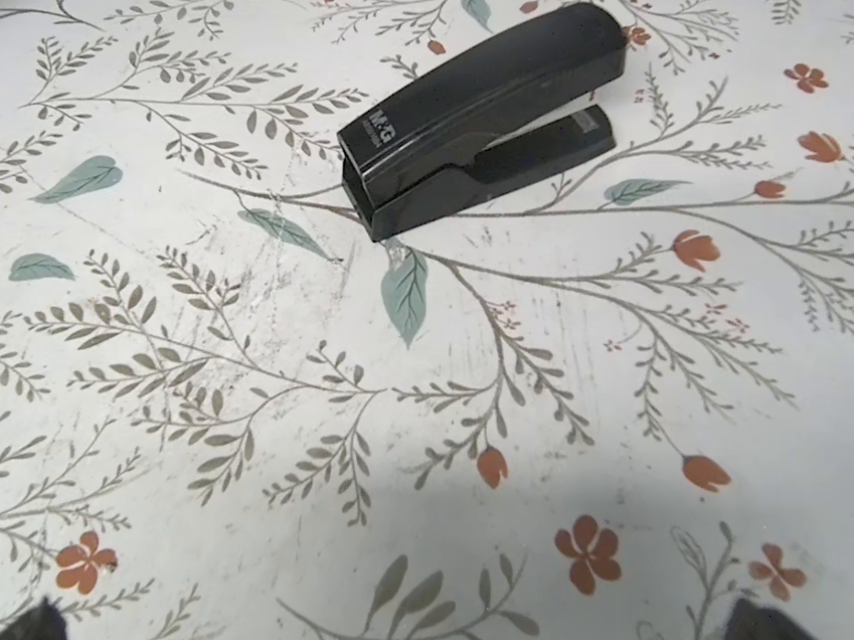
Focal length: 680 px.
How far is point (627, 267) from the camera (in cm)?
22.8
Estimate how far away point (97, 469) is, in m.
0.188
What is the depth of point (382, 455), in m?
0.190
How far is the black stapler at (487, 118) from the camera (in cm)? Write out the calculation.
Actual size ≈ 4.9 cm
Endpoints: (460, 54), (517, 188)
Apparent size = √((517 − 460)² + (188 − 54)²) = 146 px
Distance = focal length × actual size ÷ apparent size = 680 × 4.9 ÷ 146 = 22.8 cm
